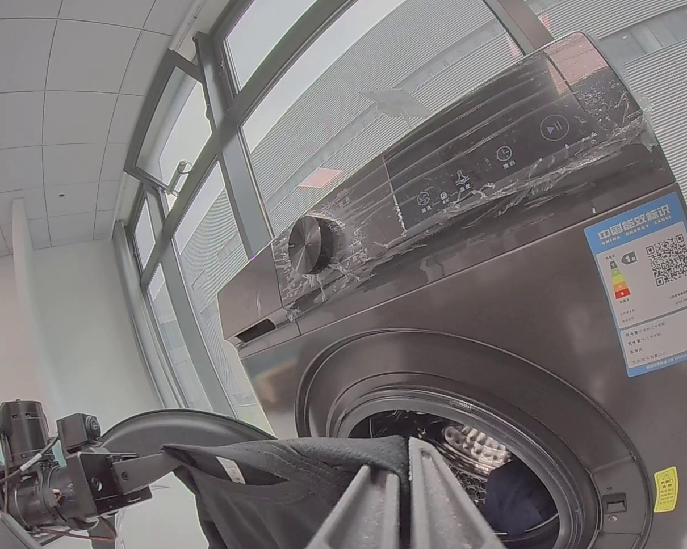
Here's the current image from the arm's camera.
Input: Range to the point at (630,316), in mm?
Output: 131
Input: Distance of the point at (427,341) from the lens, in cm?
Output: 25
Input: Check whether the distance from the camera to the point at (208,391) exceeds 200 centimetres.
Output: yes
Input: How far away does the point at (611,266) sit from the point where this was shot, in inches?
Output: 5
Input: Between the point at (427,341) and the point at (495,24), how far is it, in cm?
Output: 114
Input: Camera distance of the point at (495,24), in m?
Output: 0.75
